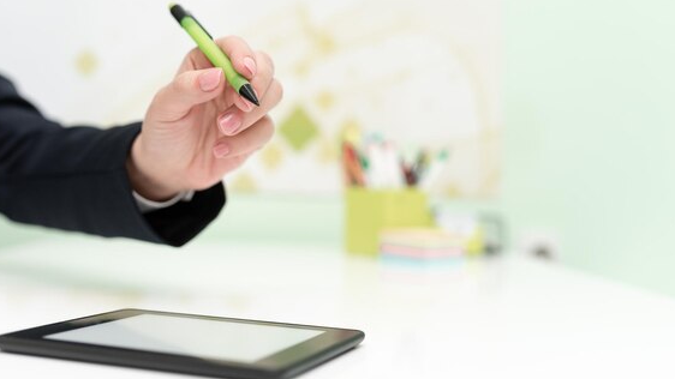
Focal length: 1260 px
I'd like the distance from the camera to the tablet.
71.5 cm.
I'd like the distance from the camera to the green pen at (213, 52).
86.5 cm.
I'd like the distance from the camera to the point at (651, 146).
113.0 cm.
